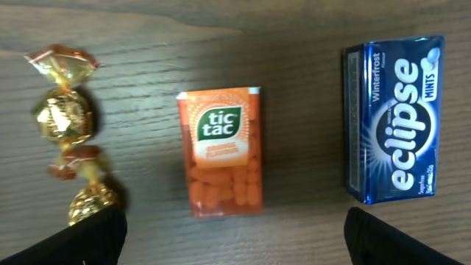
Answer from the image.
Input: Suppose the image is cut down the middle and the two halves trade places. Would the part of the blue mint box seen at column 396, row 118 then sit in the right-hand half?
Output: no
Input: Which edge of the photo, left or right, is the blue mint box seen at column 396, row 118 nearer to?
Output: right
